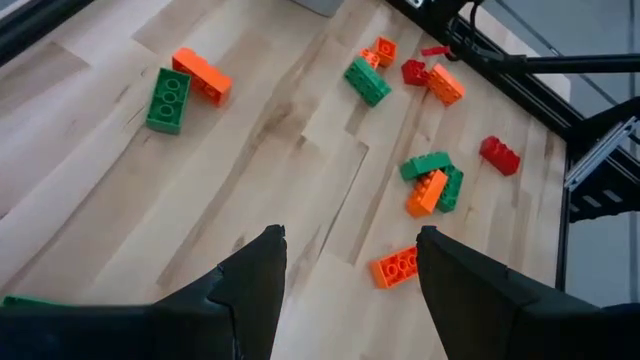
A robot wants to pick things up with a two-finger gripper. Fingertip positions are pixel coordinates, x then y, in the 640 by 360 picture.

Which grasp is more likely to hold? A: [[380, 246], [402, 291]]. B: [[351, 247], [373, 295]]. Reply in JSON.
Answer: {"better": "A", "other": "slips"}

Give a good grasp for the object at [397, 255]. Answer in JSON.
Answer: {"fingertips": [[381, 247], [397, 291]]}

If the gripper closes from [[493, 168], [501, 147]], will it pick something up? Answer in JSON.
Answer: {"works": true}

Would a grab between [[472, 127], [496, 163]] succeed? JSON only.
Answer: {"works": false, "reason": "finger_hits_object"}

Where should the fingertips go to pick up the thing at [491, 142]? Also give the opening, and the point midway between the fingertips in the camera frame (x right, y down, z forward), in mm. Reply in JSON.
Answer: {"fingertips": [[481, 162], [486, 129]], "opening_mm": 70, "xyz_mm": [262, -61, 524]}

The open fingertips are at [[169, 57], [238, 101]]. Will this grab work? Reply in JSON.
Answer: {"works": true}

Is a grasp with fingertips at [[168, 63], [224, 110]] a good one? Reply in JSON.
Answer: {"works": true}

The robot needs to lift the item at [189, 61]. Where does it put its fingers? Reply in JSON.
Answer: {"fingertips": [[147, 76], [198, 113]]}

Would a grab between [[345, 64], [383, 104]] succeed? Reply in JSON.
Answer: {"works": true}

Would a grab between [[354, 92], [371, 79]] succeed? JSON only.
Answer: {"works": true}

